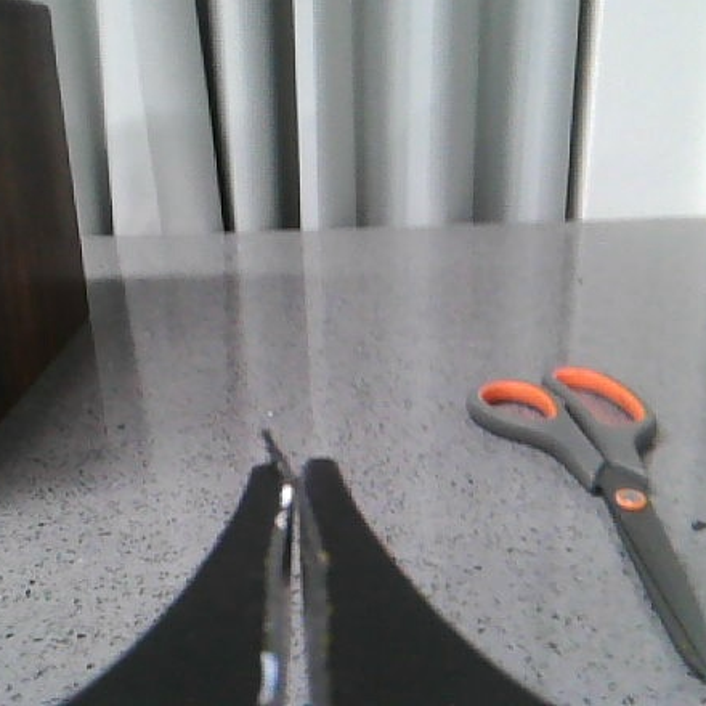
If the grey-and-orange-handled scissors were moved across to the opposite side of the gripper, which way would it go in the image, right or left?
left
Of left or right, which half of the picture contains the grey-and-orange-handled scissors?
right
